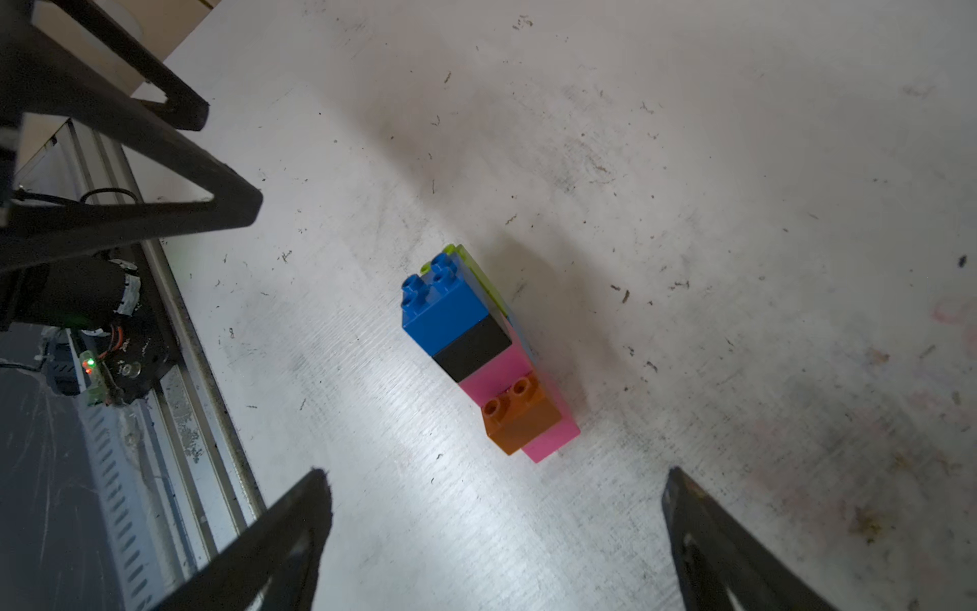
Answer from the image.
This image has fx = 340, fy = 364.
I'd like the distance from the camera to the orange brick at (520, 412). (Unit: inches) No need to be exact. approx. 6 in
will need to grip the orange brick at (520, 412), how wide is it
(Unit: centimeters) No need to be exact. approx. 3 cm
